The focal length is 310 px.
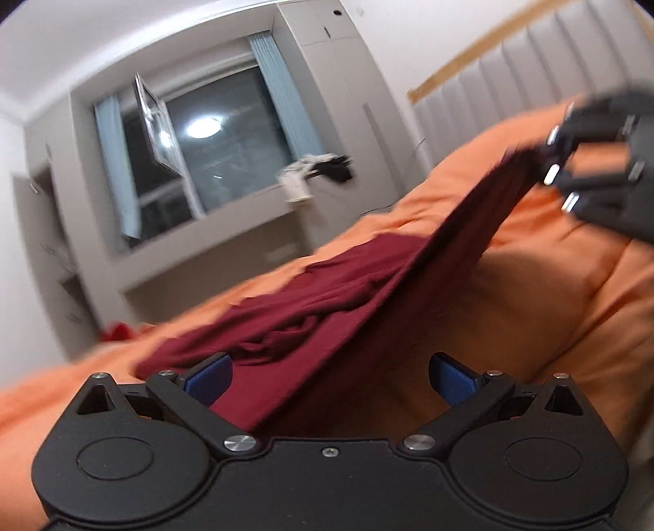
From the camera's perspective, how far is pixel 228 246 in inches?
96.72

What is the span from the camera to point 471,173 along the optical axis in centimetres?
62.7

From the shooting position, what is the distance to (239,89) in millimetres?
2564

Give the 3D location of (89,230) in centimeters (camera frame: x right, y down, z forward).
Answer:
(-169.4, -35.1, 163.7)

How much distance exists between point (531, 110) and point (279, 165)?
7.735 feet

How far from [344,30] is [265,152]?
4.610 ft

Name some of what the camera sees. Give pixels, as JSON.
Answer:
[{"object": "bedcover", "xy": [552, 311]}]

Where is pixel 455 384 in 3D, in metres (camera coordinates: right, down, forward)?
(0.050, 0.042, 0.112)

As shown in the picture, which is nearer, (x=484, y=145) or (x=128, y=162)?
(x=484, y=145)

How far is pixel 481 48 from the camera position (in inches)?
36.71

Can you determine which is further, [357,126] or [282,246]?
[282,246]

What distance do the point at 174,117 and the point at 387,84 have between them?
6.602 feet

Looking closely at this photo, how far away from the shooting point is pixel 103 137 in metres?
1.92

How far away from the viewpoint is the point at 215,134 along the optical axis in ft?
8.48

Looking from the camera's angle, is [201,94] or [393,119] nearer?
[393,119]

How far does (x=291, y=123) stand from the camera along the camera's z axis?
7.810ft

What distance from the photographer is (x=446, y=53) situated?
1.37 meters

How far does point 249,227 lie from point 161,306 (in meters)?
1.15
